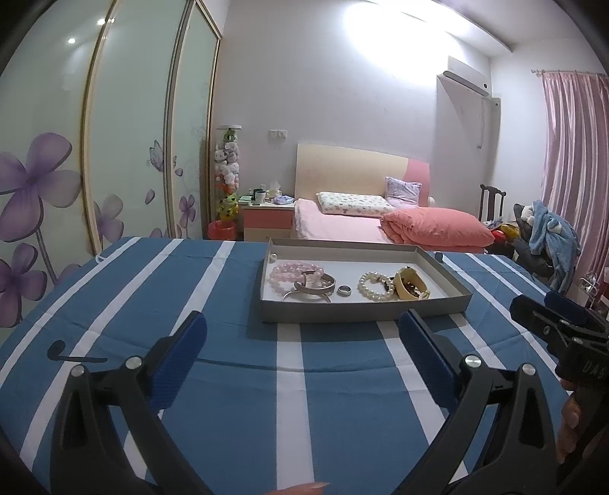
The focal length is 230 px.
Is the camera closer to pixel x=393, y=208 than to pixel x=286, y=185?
Yes.
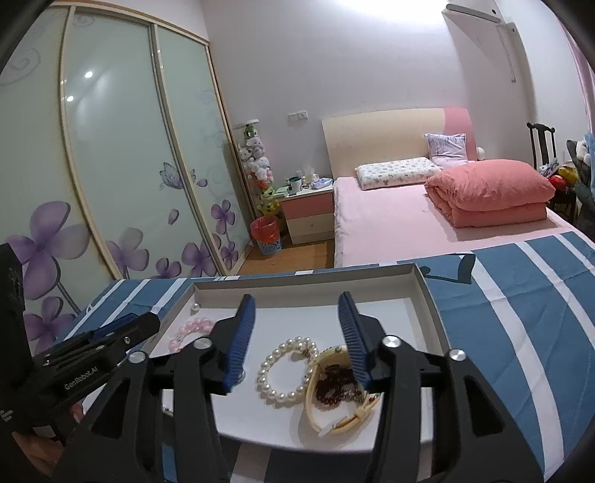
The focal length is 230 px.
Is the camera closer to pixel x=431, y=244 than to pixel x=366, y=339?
No.
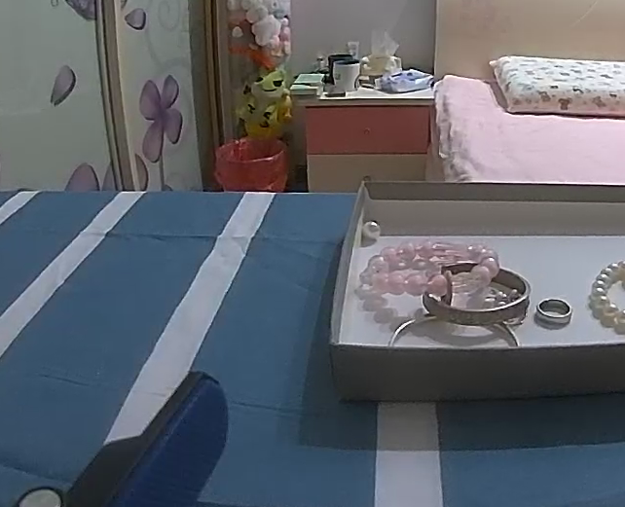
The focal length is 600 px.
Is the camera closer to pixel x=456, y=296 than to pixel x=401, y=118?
Yes.
